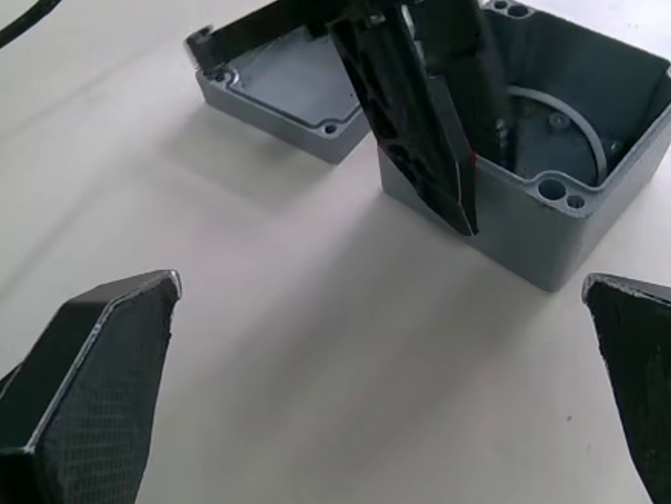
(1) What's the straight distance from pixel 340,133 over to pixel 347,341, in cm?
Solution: 8.5 cm.
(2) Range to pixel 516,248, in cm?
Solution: 18.9 cm.
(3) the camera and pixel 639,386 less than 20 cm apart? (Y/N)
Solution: Y.
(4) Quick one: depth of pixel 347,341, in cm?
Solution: 19.5 cm.
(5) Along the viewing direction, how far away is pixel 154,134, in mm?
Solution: 267 mm.
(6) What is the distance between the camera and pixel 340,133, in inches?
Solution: 9.3 in.
